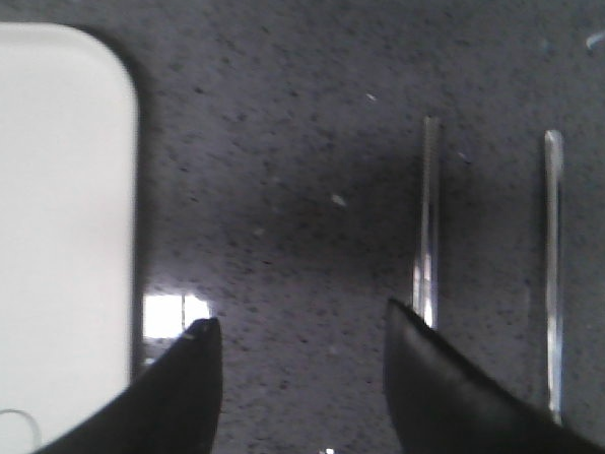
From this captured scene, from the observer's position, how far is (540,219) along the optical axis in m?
0.236

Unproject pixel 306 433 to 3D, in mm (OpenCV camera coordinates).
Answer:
(2, 93, 228)

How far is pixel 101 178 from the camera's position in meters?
0.208

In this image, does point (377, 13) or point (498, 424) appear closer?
point (498, 424)

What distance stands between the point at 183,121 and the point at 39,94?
0.057 metres

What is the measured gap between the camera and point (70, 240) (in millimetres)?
209

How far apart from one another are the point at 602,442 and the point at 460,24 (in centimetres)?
21.1

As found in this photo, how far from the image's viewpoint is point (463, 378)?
0.275 feet

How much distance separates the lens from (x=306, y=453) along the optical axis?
229 millimetres

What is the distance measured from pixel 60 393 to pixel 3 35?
0.146 meters

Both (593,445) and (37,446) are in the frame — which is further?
(37,446)

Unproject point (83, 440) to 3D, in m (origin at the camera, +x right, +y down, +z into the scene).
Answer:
(-0.030, 0.029, 0.069)

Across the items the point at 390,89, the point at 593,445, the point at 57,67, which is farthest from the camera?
the point at 390,89

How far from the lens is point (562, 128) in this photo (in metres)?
0.235

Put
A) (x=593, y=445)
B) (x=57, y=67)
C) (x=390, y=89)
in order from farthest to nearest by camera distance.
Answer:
(x=390, y=89) → (x=57, y=67) → (x=593, y=445)

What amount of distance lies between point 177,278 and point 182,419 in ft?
0.460

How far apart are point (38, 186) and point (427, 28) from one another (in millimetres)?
180

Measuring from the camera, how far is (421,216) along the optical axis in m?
0.229

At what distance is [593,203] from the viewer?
23.9cm

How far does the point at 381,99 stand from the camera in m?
0.223

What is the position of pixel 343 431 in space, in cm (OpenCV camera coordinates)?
(1.9, 9.3, 23.1)
